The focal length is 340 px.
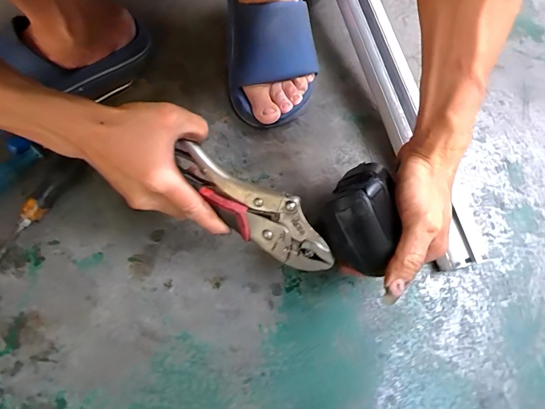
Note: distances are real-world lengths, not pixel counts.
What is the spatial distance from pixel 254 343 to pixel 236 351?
0.064 feet

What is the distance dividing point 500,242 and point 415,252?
0.21 metres

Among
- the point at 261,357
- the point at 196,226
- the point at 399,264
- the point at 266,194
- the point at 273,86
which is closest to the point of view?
the point at 399,264

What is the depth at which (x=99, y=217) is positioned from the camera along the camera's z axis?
15.85 inches

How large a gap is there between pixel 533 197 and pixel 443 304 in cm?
19.7

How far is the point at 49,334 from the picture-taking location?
0.35 meters

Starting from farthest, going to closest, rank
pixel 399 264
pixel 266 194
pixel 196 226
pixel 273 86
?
pixel 273 86
pixel 196 226
pixel 266 194
pixel 399 264

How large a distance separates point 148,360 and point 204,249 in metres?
0.12

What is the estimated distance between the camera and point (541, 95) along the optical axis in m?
0.50

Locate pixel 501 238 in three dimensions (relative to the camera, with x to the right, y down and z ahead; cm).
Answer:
(27.0, 4.0, 40.5)

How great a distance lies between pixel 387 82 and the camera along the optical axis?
429 mm

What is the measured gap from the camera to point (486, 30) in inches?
9.60

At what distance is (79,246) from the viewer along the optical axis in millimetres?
389

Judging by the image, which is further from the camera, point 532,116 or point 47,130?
point 532,116

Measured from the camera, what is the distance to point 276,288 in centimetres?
37.3

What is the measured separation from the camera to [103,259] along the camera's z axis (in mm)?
385

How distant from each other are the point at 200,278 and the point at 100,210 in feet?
0.48

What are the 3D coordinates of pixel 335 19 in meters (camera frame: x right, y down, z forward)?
(0.100, -0.295, 0.547)

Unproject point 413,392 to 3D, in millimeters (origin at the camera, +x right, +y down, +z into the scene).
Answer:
(136, 181, 331)

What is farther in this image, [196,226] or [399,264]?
[196,226]

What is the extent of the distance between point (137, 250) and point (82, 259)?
0.197 feet

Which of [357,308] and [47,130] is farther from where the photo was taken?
[357,308]

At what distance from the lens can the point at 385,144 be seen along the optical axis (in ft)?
1.49
